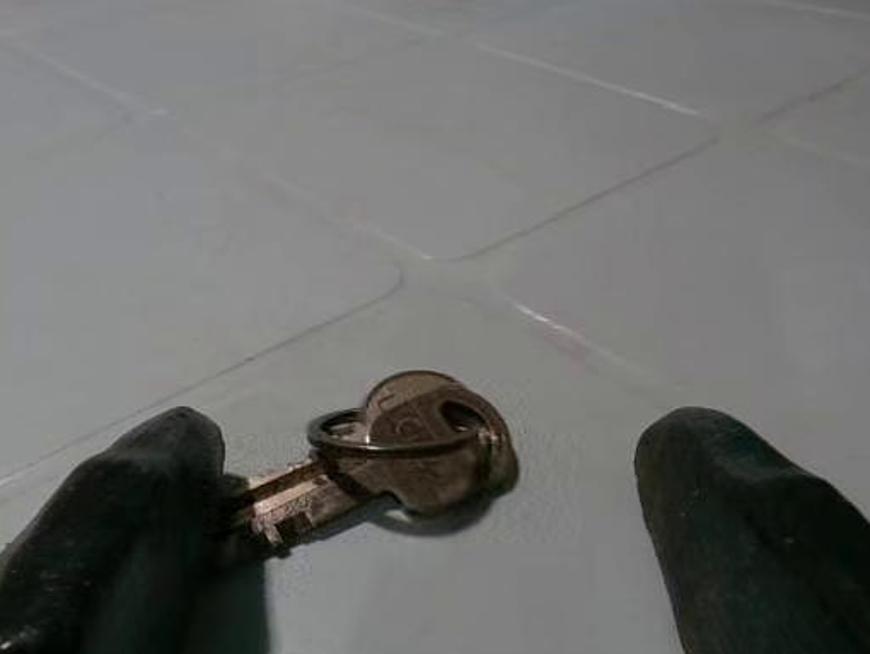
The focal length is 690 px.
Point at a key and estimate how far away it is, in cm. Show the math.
Location: (425, 441)
Opposite edges: (244, 490), (503, 422)
Span in pixels = sqrt((503 - 244)**2 + (490 - 422)**2) = 268 px
Physical span ~ 4.1 cm
Depth = focal length * physical span / span in pixels = 690 * 4.1 / 268 = 10.6 cm
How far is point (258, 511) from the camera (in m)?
0.102
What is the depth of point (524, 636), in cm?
9.0
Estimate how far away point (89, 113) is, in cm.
20.9
